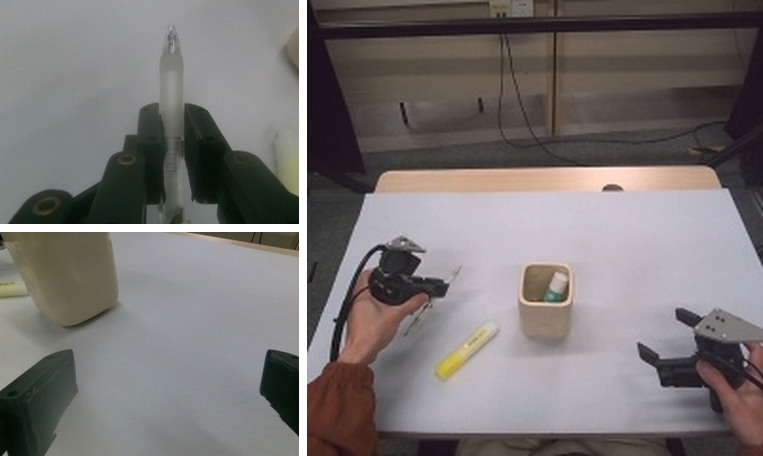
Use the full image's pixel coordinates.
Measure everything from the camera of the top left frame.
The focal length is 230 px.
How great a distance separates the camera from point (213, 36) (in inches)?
7.66

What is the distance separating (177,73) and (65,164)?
93 millimetres

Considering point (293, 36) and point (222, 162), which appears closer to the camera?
point (222, 162)

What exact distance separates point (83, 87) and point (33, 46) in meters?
0.050

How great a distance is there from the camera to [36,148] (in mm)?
143

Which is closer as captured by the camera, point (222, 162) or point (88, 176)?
point (222, 162)

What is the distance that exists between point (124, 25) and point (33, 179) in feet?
0.427

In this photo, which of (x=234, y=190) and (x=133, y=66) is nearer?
(x=234, y=190)

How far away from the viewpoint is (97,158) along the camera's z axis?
14.6 cm

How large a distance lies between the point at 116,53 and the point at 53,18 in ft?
0.190

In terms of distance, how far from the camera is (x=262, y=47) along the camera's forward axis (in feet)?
0.648

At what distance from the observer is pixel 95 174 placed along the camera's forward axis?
14.2 cm

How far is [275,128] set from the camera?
170 mm

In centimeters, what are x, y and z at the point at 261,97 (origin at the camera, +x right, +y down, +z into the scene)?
(8.6, -1.1, 17.9)

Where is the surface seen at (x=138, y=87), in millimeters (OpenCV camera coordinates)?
(-8, -18, 168)

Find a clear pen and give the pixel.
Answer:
[171,77]

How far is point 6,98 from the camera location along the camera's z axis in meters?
0.151

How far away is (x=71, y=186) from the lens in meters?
0.138
